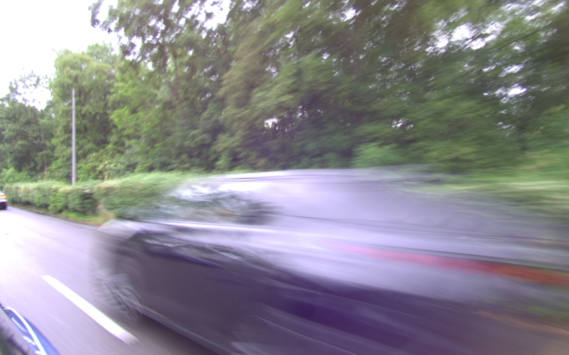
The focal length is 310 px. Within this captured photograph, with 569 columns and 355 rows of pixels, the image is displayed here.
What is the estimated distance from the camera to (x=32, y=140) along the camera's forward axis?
4430 centimetres

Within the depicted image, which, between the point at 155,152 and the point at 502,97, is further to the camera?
the point at 155,152

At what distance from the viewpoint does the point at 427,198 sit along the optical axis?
64.2 inches

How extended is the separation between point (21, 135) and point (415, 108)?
209 ft

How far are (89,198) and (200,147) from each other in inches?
318

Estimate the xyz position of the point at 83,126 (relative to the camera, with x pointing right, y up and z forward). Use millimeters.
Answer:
(-21289, 5303, 32593)

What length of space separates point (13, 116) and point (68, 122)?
23903 mm

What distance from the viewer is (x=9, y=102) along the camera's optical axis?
43.0m

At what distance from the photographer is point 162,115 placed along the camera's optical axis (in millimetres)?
24845

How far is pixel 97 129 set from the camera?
34.9 metres

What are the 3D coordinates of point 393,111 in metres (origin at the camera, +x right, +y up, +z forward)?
(4.64, 2.74, 13.35)

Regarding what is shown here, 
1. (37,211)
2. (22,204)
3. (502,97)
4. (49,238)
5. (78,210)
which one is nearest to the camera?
(49,238)

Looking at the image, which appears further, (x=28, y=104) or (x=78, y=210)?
(x=28, y=104)

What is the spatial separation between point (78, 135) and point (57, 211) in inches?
836

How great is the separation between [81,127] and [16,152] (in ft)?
63.0

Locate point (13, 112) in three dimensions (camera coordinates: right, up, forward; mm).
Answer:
(-39768, 9273, 44832)

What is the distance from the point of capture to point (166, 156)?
862 inches

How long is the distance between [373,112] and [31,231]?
15.8 metres

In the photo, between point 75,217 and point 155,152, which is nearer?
point 75,217

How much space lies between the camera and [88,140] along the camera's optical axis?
1310 inches

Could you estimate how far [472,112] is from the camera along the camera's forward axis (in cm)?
1197

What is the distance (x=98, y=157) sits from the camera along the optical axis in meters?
30.3

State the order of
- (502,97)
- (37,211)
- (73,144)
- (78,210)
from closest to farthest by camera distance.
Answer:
(78,210)
(502,97)
(37,211)
(73,144)
